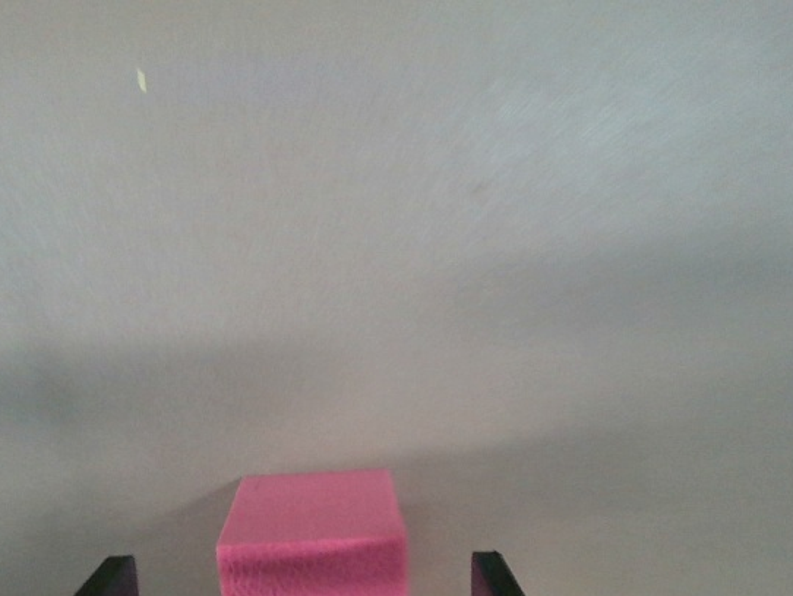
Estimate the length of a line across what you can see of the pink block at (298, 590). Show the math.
Actual span: about 5.6 cm
Opposite edges: (222, 595), (407, 584)
Span in pixels = sqrt((407 - 222)^2 + (595 - 584)^2) = 185 px
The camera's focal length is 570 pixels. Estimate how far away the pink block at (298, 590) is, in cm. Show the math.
Distance from the camera = focal length * actual span / span in pixels = 570 * 5.6 / 185 = 17.3 cm
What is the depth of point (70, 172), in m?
0.209
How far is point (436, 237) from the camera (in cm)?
21.5
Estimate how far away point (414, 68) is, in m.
0.205
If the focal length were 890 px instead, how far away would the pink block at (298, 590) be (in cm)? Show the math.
Distance from the camera = focal length * actual span / span in pixels = 890 * 5.6 / 185 = 26.9 cm
